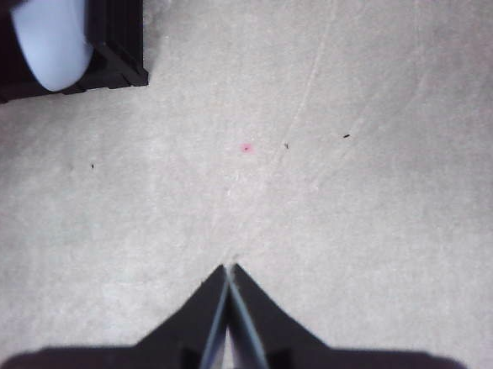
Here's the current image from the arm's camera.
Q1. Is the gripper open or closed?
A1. The gripper looks closed, with its fingertips nearly touching.

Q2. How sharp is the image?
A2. The image is somewhat soft and grainy, with the nearest parts at the bottom edge looking blurry.

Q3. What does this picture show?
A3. A dark gripper points over a mostly bare, pale grey surface with a few small dark specks and a pinkish-red dot, and a black object with a pale bluish rounded part sits in the upper left corner.

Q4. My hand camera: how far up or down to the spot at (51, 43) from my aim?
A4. Looks like 79 mm up.

